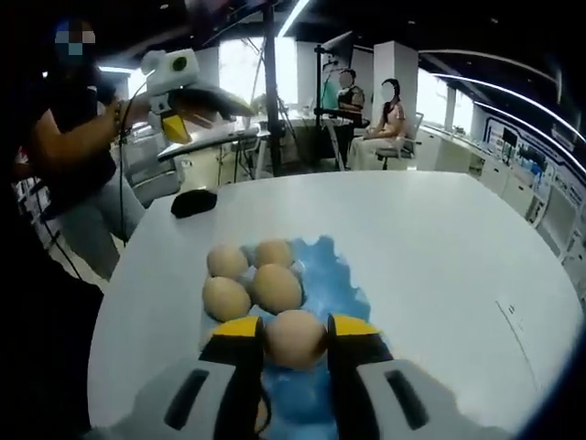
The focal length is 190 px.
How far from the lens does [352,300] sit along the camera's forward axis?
6.35 inches

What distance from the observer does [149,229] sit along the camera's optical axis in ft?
0.975

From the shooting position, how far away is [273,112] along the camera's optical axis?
1.751 ft

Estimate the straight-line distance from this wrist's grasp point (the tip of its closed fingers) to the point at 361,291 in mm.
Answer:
61

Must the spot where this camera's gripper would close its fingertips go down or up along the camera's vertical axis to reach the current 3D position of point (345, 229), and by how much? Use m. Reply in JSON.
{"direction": "up", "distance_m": 0.050}

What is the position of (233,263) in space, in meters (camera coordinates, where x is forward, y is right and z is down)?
(0.180, -0.062, 0.037)

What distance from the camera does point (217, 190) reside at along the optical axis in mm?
413

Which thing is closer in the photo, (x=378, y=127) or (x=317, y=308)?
(x=317, y=308)

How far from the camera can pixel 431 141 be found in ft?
7.031

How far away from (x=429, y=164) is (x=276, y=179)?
9.485 ft

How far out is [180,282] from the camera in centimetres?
20.6

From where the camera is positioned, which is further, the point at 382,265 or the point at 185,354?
the point at 382,265

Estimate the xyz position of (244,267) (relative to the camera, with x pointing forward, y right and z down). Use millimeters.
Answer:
(187, -52, 42)

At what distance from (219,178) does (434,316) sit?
255.7 centimetres

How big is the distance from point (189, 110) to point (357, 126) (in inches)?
88.53

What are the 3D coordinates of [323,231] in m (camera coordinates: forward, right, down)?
(0.288, 0.042, 0.008)

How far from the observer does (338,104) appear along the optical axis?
1372 millimetres

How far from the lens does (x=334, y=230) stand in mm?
290

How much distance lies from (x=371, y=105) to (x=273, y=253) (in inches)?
188.69

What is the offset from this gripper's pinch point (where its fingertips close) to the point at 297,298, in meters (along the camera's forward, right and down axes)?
(0.024, -0.010, 0.005)

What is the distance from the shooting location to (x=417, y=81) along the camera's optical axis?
2.740 meters

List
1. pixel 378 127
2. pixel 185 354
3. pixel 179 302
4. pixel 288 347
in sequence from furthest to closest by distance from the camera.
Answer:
pixel 378 127 → pixel 179 302 → pixel 185 354 → pixel 288 347

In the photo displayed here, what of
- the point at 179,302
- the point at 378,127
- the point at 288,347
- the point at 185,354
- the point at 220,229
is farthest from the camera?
the point at 378,127

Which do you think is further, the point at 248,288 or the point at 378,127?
the point at 378,127

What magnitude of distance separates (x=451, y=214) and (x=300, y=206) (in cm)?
34.5

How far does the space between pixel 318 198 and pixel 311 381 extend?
31.5 cm

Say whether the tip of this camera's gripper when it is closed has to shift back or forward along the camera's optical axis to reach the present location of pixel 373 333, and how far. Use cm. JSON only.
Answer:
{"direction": "back", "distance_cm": 4.9}
